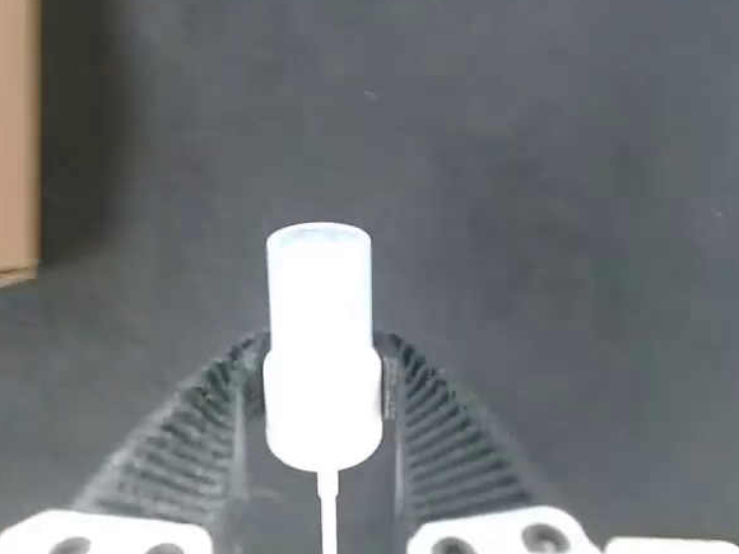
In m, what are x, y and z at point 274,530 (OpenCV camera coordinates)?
(-0.042, 0.112, 0.256)

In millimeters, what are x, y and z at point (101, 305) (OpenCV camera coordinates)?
(-113, 12, 242)

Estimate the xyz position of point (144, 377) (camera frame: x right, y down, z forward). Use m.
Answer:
(-0.095, 0.042, 0.243)

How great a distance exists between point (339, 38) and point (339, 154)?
1.91 inches

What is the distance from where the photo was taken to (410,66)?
0.251 meters

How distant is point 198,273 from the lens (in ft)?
0.806

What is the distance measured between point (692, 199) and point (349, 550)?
22.5 cm

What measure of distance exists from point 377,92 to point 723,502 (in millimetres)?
259

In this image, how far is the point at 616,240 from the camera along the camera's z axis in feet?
0.892

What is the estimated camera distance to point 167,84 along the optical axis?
0.786ft

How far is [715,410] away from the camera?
0.929 ft

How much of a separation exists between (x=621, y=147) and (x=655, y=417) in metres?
0.129

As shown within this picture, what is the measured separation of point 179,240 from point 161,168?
3.1cm

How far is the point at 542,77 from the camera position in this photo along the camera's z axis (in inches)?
10.20

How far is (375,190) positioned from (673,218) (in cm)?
14.0

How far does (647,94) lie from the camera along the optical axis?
0.266 metres

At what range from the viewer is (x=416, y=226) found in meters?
0.257

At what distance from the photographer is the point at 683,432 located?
0.928 feet
